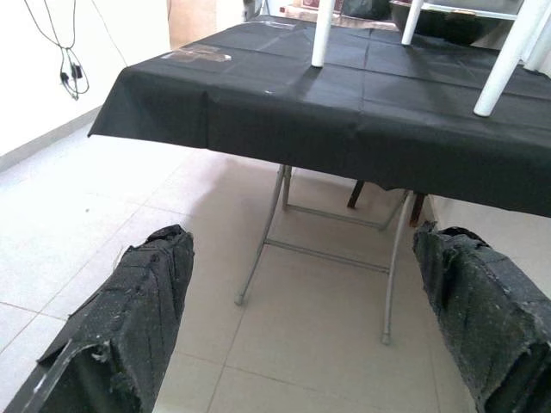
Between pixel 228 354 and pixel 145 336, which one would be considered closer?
pixel 145 336

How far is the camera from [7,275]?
1.094 meters

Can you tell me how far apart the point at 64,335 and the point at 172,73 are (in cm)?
59.3

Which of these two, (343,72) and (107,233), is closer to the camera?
(343,72)

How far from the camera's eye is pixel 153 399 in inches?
3.07

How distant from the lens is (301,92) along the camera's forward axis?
588 millimetres

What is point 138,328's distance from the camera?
0.068 metres

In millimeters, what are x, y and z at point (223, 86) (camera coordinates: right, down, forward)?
(-84, -186, 558)

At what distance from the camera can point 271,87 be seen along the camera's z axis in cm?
59.3

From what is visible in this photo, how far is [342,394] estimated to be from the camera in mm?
863

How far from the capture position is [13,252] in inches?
45.93

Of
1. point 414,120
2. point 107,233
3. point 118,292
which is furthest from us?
point 107,233

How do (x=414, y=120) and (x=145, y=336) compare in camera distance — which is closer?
(x=145, y=336)

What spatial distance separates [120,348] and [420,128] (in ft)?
1.776

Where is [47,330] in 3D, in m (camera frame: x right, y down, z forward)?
(-0.624, 0.352, 0.951)

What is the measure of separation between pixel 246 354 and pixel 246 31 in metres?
0.870

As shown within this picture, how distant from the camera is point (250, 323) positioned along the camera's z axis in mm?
1000

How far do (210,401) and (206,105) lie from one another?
2.282ft

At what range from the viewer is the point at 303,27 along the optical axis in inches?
42.02

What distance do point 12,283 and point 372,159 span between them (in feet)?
3.745

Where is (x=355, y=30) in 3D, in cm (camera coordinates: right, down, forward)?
(25.2, -54.5, 110.1)

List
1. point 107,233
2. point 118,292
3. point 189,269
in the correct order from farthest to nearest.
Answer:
point 107,233 > point 189,269 > point 118,292

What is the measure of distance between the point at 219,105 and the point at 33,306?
0.888 metres
